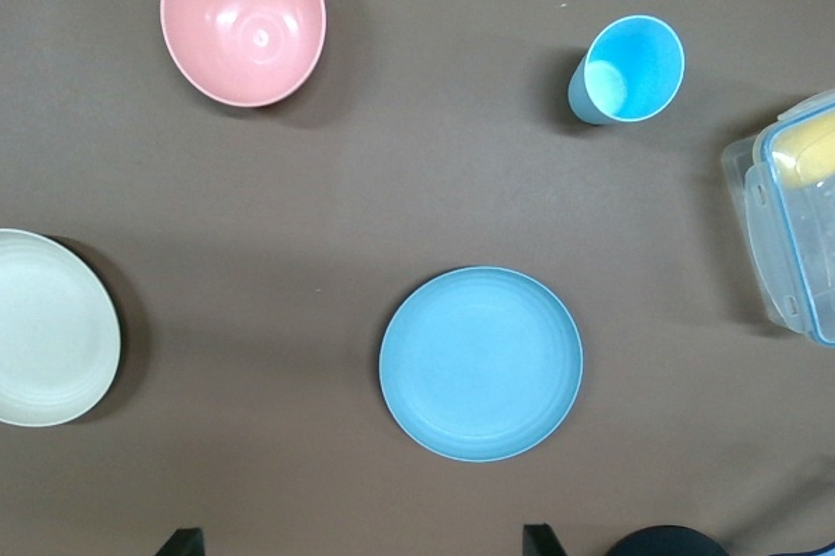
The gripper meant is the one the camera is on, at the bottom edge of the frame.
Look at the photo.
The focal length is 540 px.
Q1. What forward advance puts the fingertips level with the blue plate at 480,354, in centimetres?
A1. 38.8 cm

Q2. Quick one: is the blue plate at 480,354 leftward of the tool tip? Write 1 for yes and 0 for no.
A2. 0

